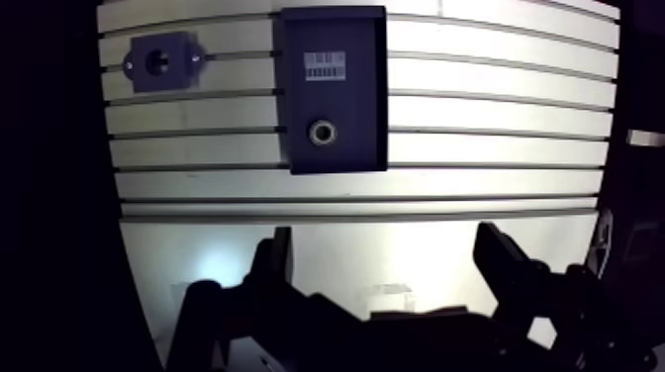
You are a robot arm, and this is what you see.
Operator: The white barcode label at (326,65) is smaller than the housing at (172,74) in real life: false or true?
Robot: true
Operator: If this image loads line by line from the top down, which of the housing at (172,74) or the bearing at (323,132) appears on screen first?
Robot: the housing
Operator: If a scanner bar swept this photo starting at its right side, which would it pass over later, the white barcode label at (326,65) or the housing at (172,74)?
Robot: the housing
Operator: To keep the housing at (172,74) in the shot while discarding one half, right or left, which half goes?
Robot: right
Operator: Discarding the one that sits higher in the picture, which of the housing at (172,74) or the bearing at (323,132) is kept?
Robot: the bearing
